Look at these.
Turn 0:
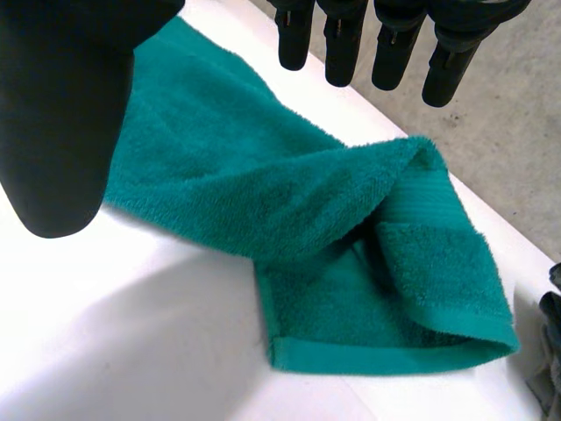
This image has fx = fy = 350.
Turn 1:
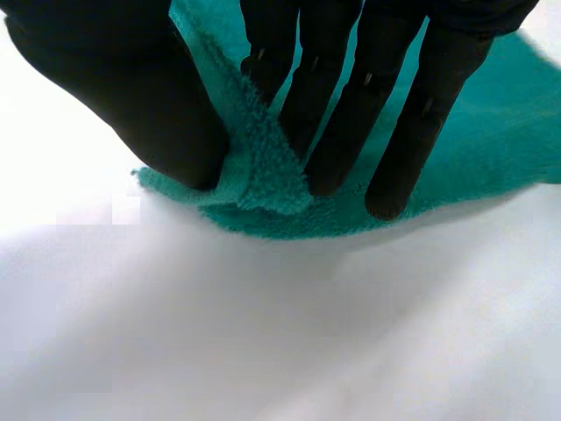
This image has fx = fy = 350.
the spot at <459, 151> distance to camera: 22 cm
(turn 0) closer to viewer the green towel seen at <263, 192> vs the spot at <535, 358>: The green towel seen at <263, 192>
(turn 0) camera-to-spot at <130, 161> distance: 22 cm
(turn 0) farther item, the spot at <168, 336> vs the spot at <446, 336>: The spot at <446, 336>
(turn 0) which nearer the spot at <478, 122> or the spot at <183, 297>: The spot at <183, 297>
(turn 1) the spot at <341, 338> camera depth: 20 cm
